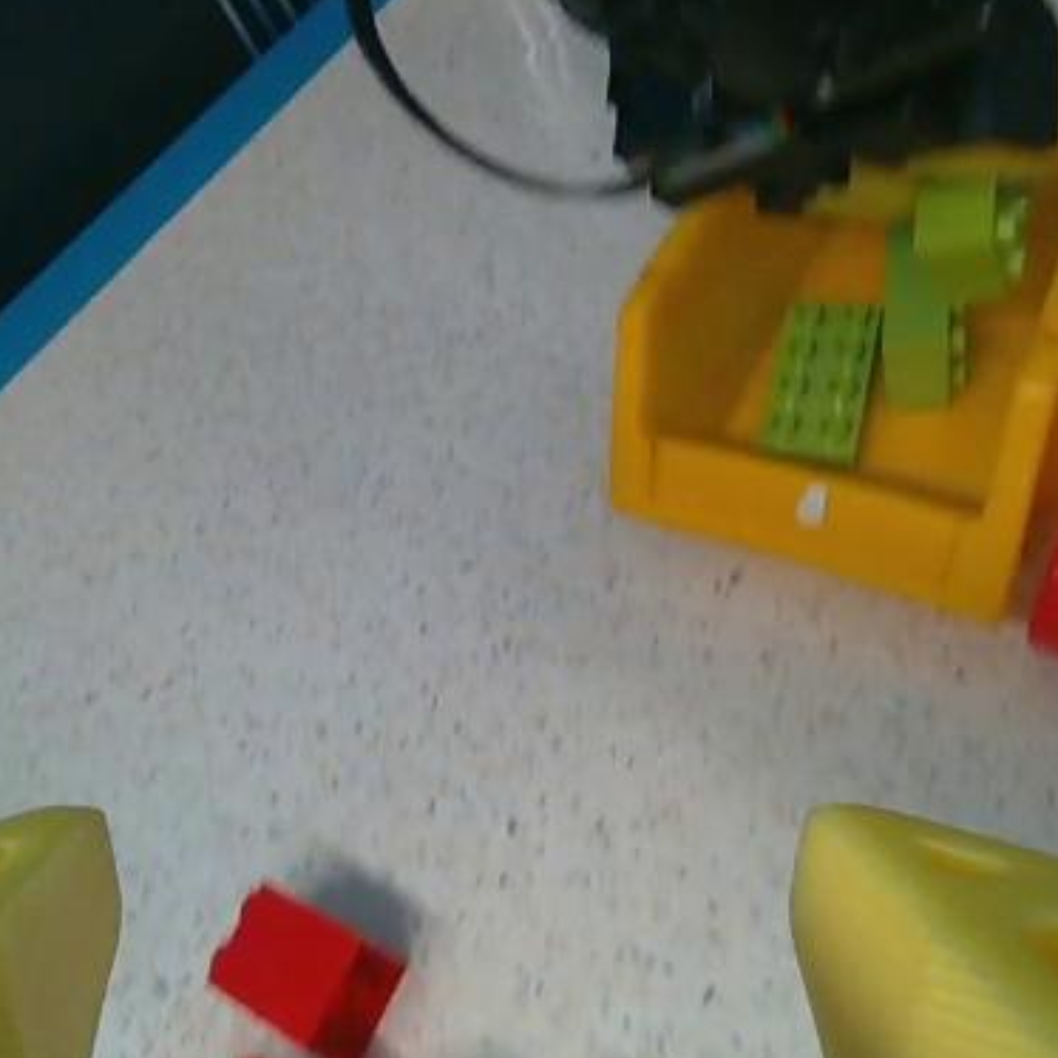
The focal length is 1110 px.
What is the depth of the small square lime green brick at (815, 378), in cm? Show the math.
Physical span ~ 3.0 cm
Edge pixels: (778, 371), (870, 389)
Span in pixels = sqrt((870 - 778)**2 + (389 - 371)**2) = 94 px
Distance = focal length * physical span / span in pixels = 1110 * 3.0 / 94 = 35.4 cm
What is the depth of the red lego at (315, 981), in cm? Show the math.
Physical span ~ 4.6 cm
Edge pixels: (234, 937), (378, 1016)
Span in pixels = sqrt((378 - 234)**2 + (1016 - 937)**2) = 164 px
Distance = focal length * physical span / span in pixels = 1110 * 4.6 / 164 = 31.1 cm
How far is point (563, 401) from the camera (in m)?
0.429
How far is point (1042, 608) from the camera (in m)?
0.277
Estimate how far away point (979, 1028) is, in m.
0.063
